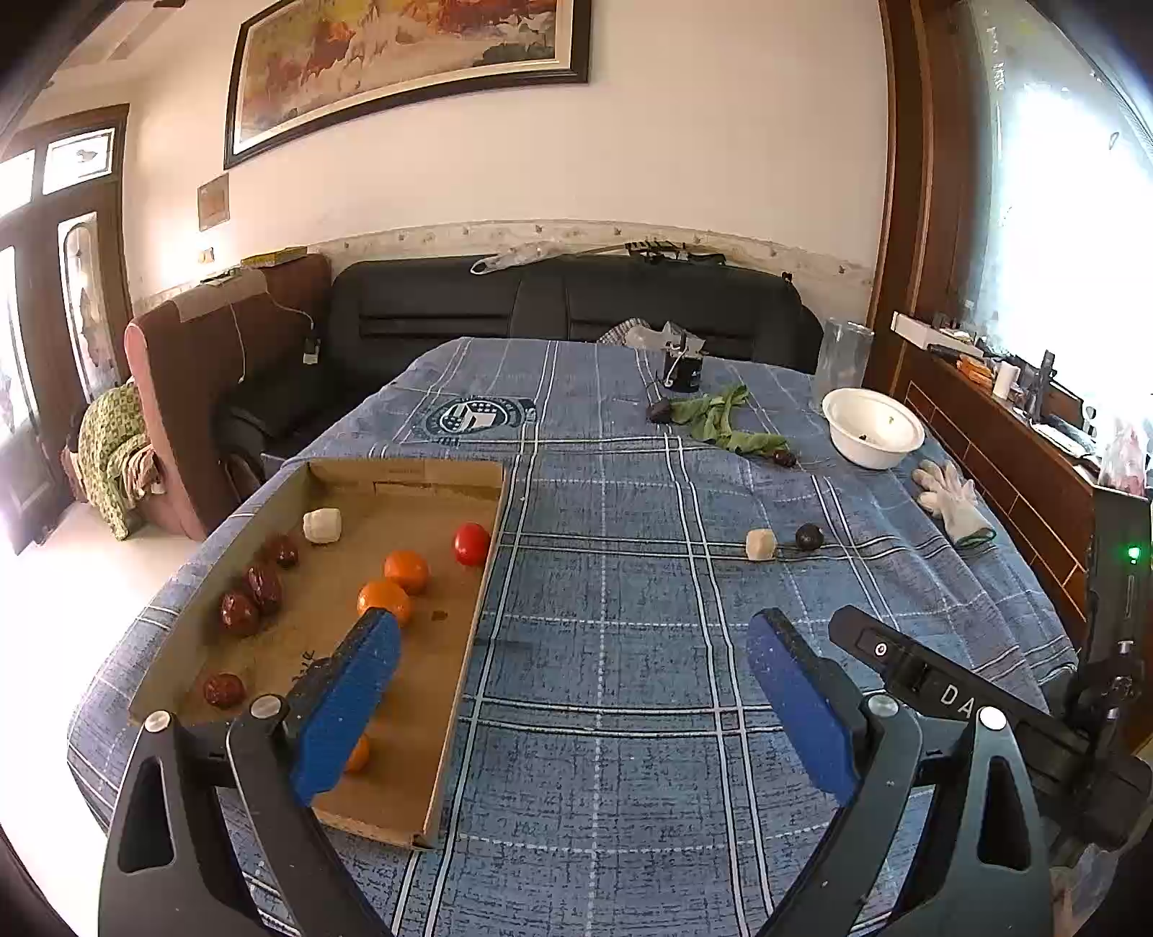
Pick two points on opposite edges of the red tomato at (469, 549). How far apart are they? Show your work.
Physical span ≈ 3.1 cm
Opposite edges: (466, 565), (475, 523)
Span in pixels = sqrt((475 - 466)^2 + (565 - 523)^2) = 43 px
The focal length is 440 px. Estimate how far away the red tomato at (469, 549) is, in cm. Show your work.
Depth = focal length * physical span / span in pixels = 440 * 3.1 / 43 = 31.7 cm
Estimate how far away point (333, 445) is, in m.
0.455
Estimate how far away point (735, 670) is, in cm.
25.6
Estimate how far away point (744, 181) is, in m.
1.255
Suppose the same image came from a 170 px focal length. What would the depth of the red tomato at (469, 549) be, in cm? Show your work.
Depth = focal length * physical span / span in pixels = 170 * 3.1 / 43 = 12.3 cm
